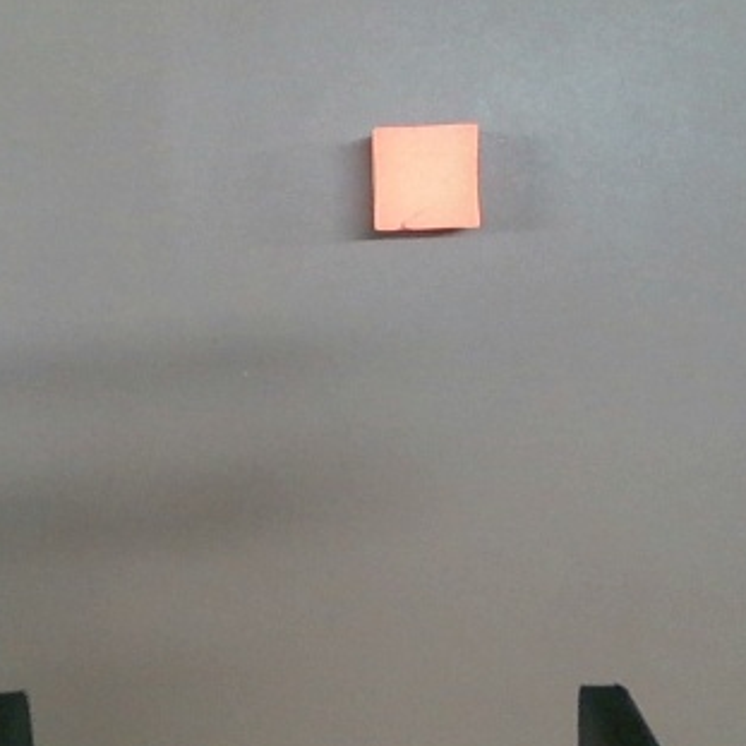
Query: width check, the orange block vs 2.5 cm: is it wider
Answer yes or no.
Result: yes
